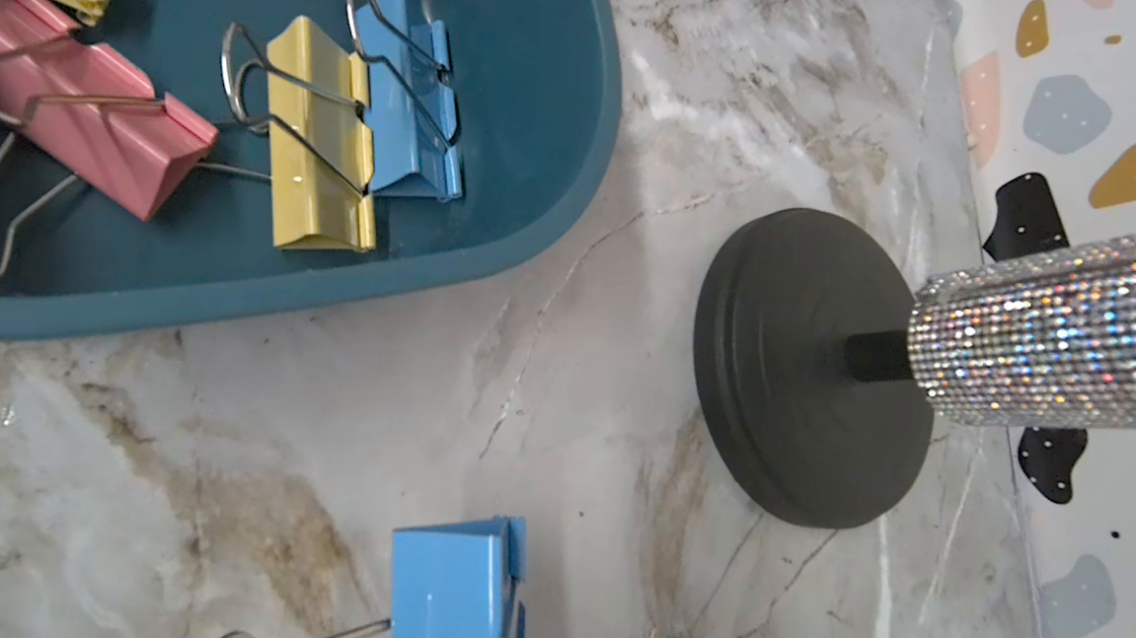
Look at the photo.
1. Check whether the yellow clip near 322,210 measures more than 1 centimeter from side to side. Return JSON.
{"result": true}
